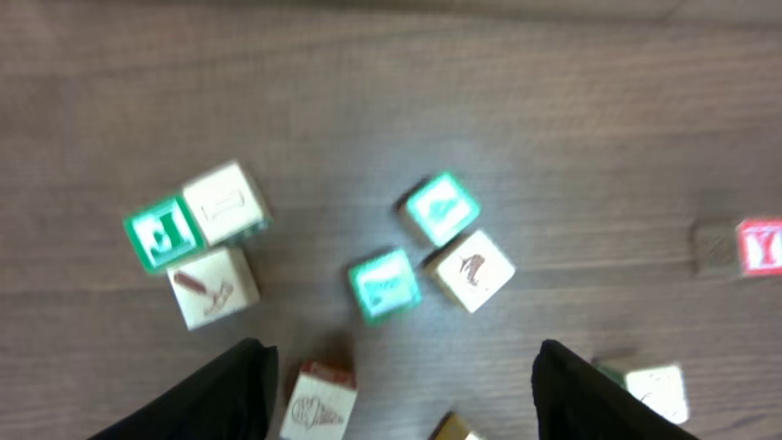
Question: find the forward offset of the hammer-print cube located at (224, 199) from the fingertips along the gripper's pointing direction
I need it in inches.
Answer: Roughly 4.2 in.

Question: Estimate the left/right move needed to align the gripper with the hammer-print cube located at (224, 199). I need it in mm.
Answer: Probably 81 mm left.

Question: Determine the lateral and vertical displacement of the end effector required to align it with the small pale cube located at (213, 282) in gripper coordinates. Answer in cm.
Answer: The gripper should go 8.5 cm left and 3.8 cm down.

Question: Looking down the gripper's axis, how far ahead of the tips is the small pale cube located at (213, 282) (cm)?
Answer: About 8.7 cm along the axis.

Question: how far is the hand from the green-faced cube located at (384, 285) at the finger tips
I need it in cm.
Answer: About 10.2 cm.

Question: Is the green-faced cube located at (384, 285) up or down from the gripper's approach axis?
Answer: Move down.

